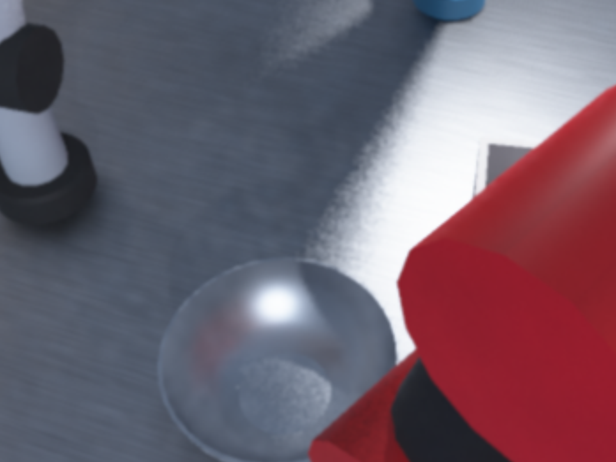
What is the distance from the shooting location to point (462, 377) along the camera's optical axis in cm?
29.7

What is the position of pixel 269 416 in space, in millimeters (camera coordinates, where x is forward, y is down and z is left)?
(671, 141, 28)

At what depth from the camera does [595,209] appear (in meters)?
0.25

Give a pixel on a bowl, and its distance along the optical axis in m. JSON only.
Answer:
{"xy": [273, 360], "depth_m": 0.703}

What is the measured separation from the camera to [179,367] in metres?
0.67

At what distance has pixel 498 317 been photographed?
0.26 meters

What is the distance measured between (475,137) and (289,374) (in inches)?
12.65

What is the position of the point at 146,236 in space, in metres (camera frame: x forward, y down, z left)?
(0.797, 0.004, 0.146)

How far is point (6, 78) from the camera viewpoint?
0.69 m

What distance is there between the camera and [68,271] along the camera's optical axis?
0.78m

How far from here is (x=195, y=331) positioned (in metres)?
0.69

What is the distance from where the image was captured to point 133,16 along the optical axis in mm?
1012
